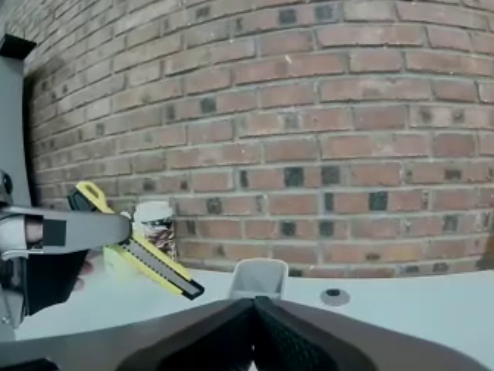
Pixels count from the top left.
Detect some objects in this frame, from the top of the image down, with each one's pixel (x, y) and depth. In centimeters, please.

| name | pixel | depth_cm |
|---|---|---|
| white jar | [153, 218] | 45.1 |
| gray plastic container | [252, 278] | 40.1 |

